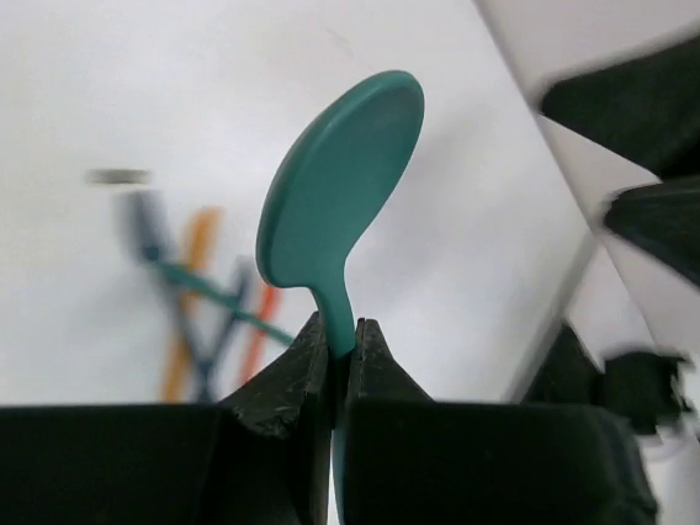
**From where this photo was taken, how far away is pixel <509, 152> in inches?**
About 24.8 inches

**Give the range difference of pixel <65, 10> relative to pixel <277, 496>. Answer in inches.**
About 10.3 inches

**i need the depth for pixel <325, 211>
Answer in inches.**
About 4.1 inches

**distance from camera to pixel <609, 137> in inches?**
About 8.3 inches

